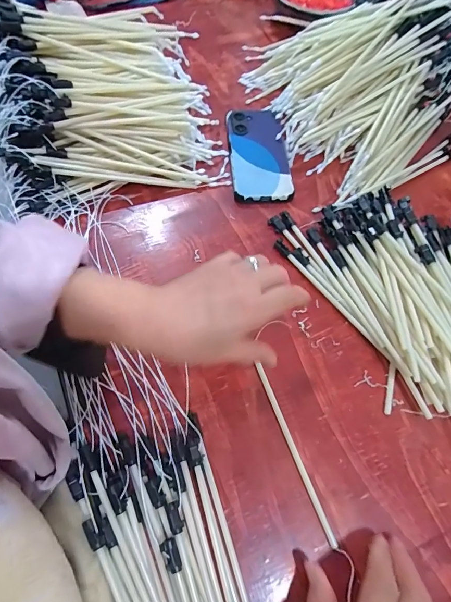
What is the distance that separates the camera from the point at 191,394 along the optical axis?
34.2cm

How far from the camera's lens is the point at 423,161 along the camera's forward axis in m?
0.521

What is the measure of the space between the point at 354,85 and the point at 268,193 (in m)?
0.187

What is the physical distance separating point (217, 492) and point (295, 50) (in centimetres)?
58.5

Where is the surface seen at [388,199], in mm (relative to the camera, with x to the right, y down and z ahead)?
(194, -120, 442)

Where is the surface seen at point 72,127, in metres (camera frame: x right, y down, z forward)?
(-0.180, -0.200, 0.404)

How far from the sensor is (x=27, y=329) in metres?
0.243

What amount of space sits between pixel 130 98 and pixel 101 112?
0.048 metres

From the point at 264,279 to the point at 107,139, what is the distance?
0.955ft

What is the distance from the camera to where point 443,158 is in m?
0.534

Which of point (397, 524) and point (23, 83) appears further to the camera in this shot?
point (23, 83)

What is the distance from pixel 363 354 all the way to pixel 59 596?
33.4 centimetres

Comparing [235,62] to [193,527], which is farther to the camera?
[235,62]

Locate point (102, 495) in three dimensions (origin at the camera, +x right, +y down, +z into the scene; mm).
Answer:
(-108, 170, 285)

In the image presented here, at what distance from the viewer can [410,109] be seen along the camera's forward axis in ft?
1.651

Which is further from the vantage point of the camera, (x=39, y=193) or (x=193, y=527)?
(x=39, y=193)

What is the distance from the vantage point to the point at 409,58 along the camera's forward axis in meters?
0.494

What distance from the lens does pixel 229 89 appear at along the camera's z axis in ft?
1.852

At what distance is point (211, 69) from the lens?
1.906ft

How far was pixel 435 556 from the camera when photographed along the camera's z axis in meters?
0.305

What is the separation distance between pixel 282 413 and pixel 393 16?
0.524 metres

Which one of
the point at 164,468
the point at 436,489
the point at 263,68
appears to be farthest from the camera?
the point at 263,68

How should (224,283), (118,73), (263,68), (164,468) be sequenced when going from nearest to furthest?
(224,283) → (164,468) → (118,73) → (263,68)
